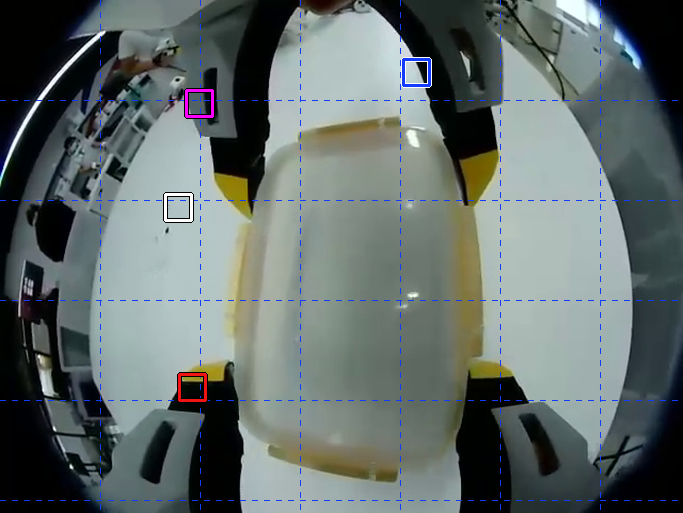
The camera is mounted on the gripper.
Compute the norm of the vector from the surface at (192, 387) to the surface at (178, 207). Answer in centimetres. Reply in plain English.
Straight-line distance, the surface at (192, 387) to the surface at (178, 207): 29.9 cm.
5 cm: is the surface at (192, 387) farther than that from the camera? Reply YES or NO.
YES
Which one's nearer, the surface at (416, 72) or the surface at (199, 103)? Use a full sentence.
For the surface at (416, 72) versus the surface at (199, 103), closer to the camera is the surface at (199, 103).
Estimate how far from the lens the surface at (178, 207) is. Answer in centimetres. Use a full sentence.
The depth at the surface at (178, 207) is 26.0 cm.
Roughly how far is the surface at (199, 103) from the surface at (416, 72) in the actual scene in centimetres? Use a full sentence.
The vector from the surface at (199, 103) to the surface at (416, 72) has a length of 28.4 cm.
